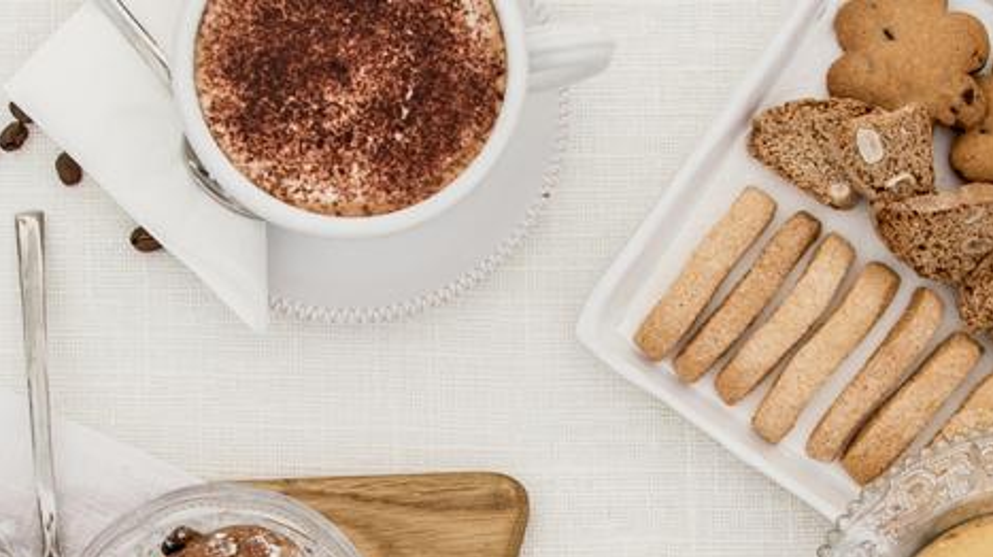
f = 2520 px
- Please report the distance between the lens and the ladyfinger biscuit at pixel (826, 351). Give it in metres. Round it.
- Estimated at 0.78 metres.
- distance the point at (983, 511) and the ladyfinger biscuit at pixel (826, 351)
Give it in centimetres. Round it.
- Approximately 7 centimetres.
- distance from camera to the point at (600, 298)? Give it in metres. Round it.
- Somewhere near 0.78 metres.
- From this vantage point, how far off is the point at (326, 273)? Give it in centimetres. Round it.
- The camera is 78 centimetres from the point at (326, 273).
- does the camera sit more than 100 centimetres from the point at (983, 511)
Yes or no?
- no
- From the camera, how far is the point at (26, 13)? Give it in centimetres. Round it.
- It's roughly 80 centimetres from the lens.
